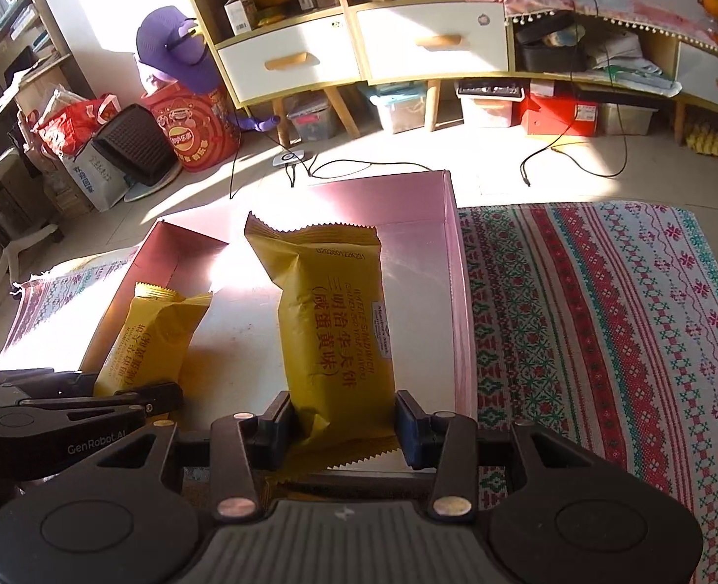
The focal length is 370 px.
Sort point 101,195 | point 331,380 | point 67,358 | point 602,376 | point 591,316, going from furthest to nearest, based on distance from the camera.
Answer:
point 101,195 → point 67,358 → point 591,316 → point 602,376 → point 331,380

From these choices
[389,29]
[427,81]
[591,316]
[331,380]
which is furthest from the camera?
[427,81]

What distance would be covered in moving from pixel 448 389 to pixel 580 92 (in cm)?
99.6

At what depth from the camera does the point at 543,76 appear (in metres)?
0.748

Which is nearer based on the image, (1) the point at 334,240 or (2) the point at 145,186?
(1) the point at 334,240

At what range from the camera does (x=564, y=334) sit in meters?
0.195

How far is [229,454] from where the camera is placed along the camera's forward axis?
0.236 feet

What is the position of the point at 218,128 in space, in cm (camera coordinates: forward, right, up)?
(107.7, -46.2, 55.5)

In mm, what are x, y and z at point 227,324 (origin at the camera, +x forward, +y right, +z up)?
(250, -94, -23)

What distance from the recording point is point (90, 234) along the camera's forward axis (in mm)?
1126

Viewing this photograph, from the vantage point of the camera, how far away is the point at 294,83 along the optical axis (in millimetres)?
874

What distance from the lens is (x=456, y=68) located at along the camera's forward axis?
79.3cm

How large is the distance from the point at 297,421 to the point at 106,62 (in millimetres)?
1644

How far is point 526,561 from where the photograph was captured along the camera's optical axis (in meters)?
0.038

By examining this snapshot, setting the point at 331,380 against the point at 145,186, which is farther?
the point at 145,186

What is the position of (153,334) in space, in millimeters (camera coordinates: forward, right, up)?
(209, -133, -26)

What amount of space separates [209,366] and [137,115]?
136.0 cm

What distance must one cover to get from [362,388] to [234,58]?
3.329 feet

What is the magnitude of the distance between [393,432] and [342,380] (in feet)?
0.088

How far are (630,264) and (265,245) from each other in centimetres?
24.8

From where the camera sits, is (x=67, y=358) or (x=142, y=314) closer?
(x=142, y=314)

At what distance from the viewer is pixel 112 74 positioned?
3.395ft

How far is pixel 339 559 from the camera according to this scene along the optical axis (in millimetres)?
42
